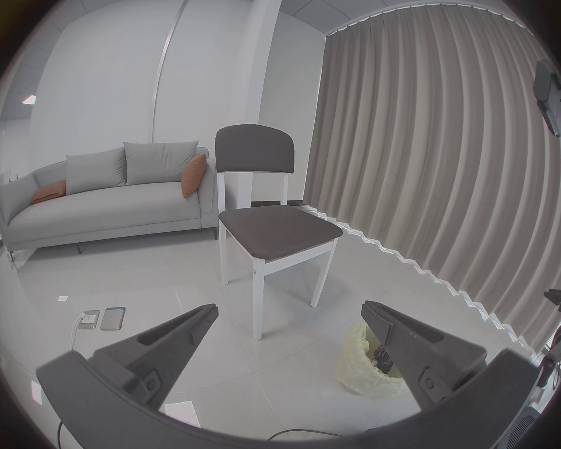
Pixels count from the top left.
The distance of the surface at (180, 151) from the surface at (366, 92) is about 202.9 centimeters.
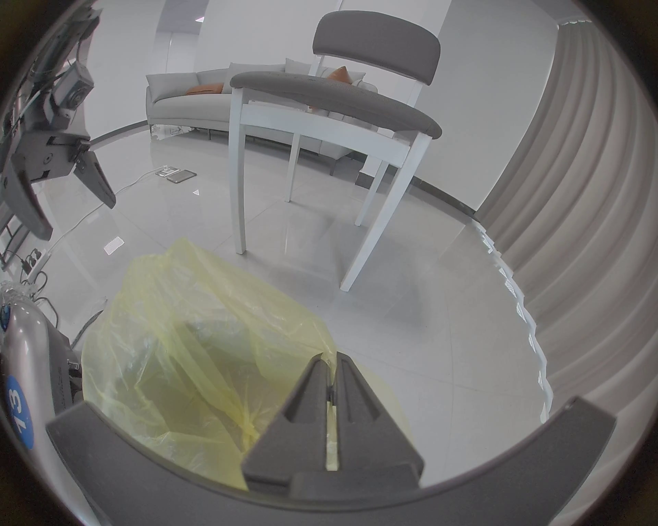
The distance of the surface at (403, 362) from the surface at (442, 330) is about 20.6 centimeters.
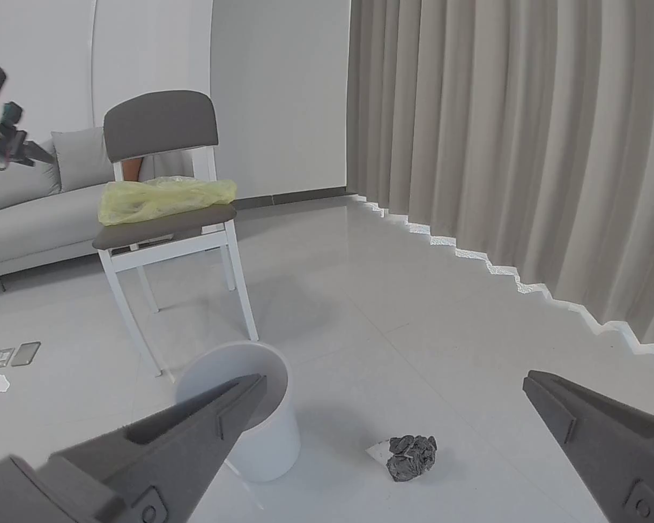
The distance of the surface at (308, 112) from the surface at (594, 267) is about 224.2 centimeters.
